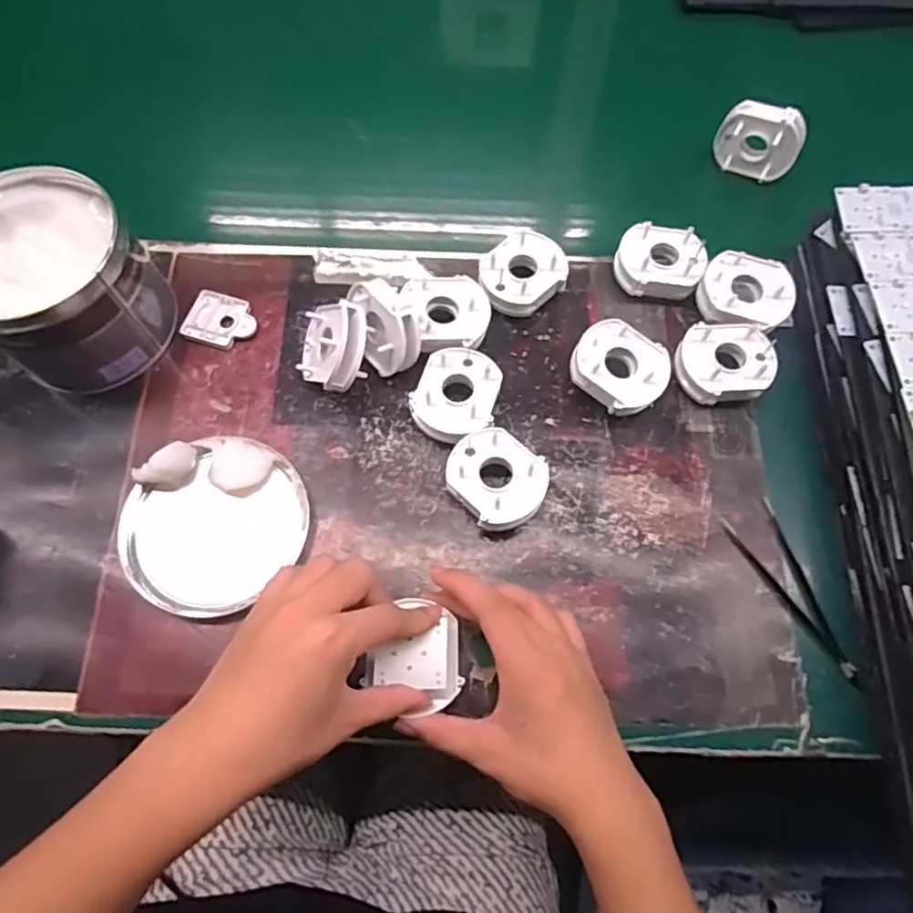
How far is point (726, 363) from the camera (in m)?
0.471
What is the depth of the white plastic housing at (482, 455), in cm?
45.1
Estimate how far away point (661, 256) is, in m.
0.506
